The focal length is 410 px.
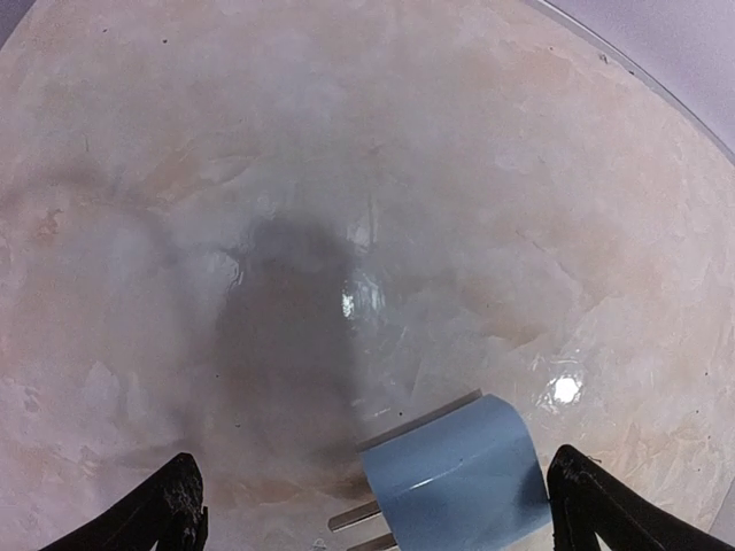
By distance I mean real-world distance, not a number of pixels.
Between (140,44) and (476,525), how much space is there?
0.18 meters

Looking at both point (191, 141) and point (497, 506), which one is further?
point (191, 141)

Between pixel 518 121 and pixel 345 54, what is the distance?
6.2cm

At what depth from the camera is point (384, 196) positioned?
118 mm

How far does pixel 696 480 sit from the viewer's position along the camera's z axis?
5.12 inches

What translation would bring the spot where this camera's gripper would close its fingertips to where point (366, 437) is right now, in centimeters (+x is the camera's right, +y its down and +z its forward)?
(-0.2, -0.3, 1.8)

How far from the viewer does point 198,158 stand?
0.11 meters

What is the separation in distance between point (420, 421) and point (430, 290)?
0.128 feet

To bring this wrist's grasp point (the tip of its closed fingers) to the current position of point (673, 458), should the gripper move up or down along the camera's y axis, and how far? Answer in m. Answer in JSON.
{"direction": "down", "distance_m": 0.028}

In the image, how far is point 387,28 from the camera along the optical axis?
0.12 m

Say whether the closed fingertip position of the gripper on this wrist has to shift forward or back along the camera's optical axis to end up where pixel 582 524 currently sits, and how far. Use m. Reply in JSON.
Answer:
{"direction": "back", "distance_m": 0.017}

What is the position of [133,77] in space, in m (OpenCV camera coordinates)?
(-0.079, -0.067, 0.109)

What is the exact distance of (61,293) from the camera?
0.10 m

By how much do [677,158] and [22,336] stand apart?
0.861 ft

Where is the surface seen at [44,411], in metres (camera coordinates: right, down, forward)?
(-0.107, 0.045, 0.099)

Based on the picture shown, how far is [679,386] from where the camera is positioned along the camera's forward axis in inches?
5.11

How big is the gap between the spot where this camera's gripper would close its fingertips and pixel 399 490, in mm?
9

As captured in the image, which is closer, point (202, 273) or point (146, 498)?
point (146, 498)

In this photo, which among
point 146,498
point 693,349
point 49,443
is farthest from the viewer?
point 693,349

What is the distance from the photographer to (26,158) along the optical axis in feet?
0.34

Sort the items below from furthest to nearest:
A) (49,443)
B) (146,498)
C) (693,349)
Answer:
(693,349)
(49,443)
(146,498)

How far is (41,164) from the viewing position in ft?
0.34

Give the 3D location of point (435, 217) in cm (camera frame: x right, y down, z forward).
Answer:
(2.0, -1.8, 11.9)

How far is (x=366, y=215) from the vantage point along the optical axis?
0.383 feet

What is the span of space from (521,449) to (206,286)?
0.313 feet

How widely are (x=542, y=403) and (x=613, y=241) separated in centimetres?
6.3
